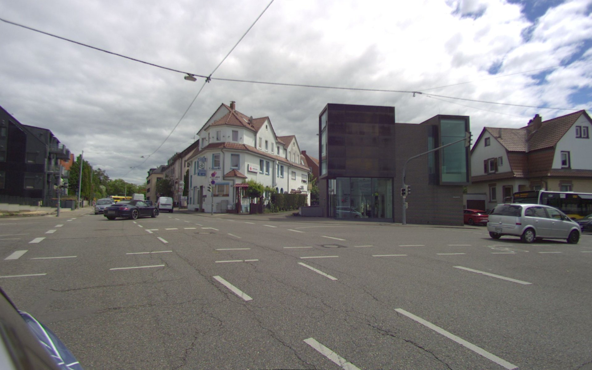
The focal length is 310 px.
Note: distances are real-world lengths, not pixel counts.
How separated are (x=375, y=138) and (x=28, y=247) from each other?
23.9 metres

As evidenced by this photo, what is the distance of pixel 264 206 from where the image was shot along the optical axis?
3378cm

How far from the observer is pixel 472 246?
33.6 ft

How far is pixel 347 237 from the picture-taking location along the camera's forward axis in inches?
470

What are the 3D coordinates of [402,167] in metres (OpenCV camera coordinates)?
(9.91, -1.45, 27.34)

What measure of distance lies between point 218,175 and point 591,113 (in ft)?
124

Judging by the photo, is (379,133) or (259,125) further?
(259,125)

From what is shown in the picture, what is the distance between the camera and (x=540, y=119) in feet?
108

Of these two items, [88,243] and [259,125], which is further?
[259,125]

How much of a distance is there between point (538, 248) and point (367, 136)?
1750 centimetres

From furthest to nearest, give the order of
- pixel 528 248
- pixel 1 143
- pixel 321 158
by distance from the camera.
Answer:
pixel 1 143
pixel 321 158
pixel 528 248

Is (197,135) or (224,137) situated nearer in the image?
(224,137)

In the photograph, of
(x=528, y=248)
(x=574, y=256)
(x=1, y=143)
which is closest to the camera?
(x=574, y=256)

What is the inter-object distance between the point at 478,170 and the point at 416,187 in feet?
43.9

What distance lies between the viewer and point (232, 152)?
36.1 metres

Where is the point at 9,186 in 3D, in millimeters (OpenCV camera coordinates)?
(-33484, 285, 36500)

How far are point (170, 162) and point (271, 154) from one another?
4433 centimetres

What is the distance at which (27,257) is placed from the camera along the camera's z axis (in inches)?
274

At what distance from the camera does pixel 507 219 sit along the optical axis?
1222 cm

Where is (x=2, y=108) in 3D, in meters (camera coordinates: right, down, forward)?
(-34.68, -8.83, 36.86)

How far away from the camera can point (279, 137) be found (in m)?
52.4

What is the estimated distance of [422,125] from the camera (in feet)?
91.7

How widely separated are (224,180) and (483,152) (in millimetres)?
29494
